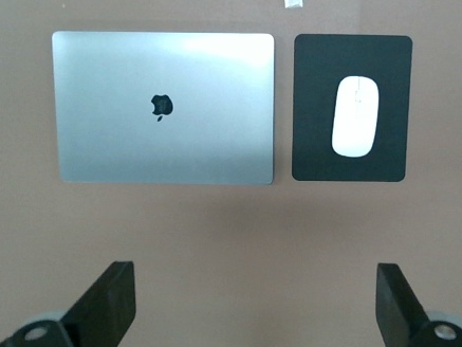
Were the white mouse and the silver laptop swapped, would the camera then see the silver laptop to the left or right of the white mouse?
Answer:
right
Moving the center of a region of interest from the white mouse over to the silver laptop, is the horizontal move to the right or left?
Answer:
left
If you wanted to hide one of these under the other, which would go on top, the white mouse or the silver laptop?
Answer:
the silver laptop
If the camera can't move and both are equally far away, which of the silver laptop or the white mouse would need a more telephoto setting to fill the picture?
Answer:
the white mouse
